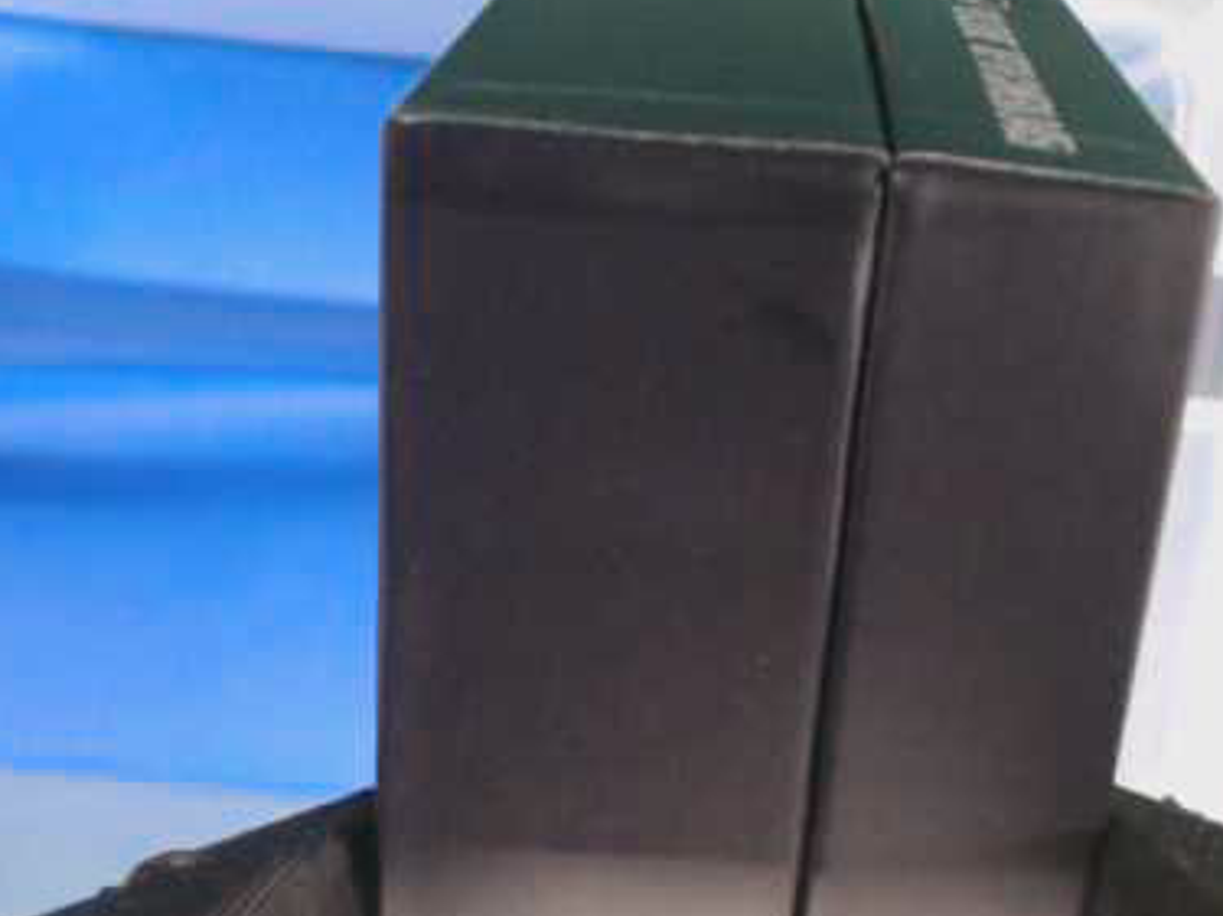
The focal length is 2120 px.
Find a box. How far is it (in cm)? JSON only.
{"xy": [794, 438], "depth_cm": 12.1}
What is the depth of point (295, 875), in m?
0.130
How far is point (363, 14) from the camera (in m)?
0.381
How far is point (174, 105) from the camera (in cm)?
40.4
